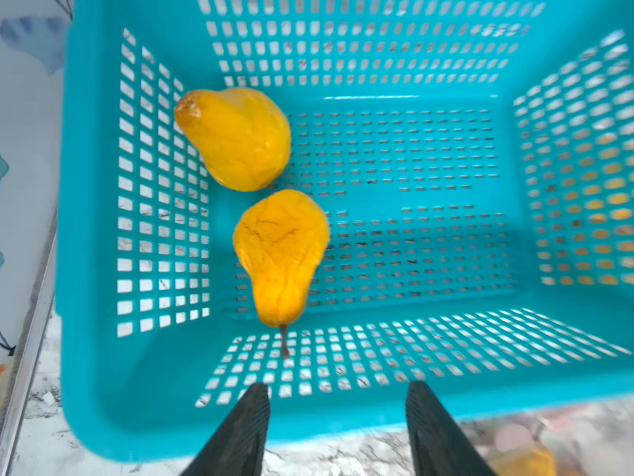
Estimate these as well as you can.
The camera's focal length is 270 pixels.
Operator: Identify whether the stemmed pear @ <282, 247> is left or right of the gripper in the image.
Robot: left
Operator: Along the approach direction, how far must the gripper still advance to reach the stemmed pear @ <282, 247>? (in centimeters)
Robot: 9.5 cm
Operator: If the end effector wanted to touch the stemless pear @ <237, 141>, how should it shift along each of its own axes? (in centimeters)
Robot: left 6.3 cm, up 6.4 cm and forward 12.4 cm
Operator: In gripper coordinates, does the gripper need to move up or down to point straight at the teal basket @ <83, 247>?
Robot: up
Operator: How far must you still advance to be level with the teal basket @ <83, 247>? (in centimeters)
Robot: 4.6 cm
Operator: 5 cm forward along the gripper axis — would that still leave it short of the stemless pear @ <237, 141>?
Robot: yes
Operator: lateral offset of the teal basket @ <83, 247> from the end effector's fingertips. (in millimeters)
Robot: left 114 mm
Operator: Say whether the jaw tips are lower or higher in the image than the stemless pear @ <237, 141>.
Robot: lower
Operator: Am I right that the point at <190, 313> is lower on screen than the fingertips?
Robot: no
